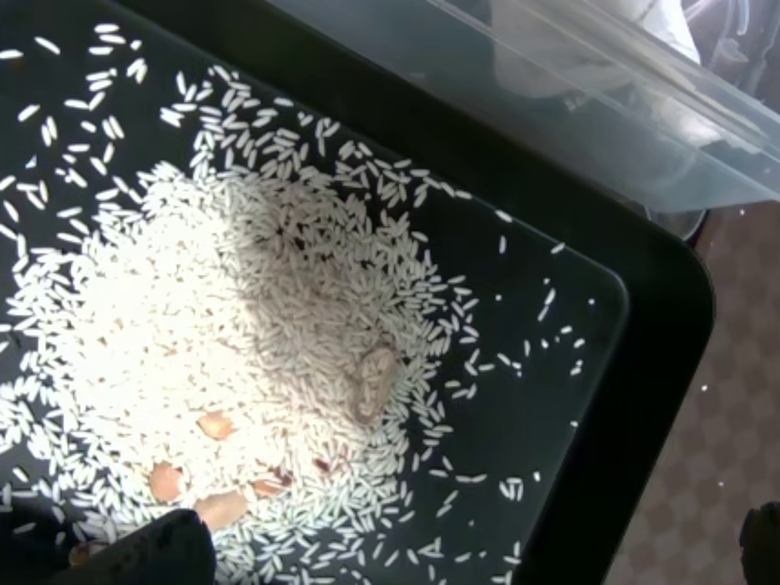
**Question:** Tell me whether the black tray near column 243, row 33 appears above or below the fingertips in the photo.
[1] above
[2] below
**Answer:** 1

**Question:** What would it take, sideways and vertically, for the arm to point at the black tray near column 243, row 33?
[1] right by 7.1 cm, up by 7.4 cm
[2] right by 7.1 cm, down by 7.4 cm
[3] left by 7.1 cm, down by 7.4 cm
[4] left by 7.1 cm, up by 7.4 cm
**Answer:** 4

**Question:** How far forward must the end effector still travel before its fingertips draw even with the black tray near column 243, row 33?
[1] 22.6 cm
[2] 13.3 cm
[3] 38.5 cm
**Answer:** 2

